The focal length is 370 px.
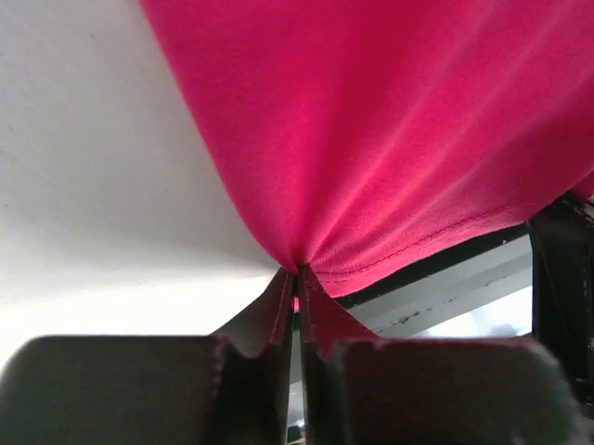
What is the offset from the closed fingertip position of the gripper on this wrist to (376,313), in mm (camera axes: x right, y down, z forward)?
(52, 39, 91)

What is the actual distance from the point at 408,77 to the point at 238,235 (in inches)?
2.68

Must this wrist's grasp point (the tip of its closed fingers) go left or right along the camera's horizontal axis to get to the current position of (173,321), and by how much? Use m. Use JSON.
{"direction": "left", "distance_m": 0.053}

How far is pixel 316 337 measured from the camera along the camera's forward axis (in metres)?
0.07

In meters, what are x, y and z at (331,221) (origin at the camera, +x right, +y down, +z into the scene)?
(0.011, -0.002, 0.121)

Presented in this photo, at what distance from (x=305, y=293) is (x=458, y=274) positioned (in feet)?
0.52

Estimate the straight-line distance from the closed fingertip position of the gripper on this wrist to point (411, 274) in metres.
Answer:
0.10

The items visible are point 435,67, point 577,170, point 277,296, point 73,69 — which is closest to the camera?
point 73,69

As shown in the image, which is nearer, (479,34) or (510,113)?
(479,34)

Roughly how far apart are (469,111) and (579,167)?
7.4cm

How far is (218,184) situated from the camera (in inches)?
3.77

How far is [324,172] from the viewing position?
0.335 ft

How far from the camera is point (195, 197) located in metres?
0.10

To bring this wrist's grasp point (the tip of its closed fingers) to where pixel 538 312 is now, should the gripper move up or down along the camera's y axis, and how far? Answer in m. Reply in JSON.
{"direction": "down", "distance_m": 0.019}

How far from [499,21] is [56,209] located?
0.11 m

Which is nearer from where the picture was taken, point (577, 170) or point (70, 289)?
point (70, 289)

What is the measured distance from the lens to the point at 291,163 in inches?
3.80

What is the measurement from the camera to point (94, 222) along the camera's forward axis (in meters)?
0.09

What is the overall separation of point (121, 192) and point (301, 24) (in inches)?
2.22

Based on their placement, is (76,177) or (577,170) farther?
(577,170)

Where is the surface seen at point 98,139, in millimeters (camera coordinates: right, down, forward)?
(-41, -18, 74)

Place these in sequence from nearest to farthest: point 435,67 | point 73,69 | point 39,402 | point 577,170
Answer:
point 39,402 < point 73,69 < point 435,67 < point 577,170

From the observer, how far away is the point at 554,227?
15.2 cm

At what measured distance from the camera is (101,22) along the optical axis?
5.8cm

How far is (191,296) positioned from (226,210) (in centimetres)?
5.3

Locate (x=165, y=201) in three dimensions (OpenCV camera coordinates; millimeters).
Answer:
(-35, -7, 95)

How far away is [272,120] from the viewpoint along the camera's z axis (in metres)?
0.08
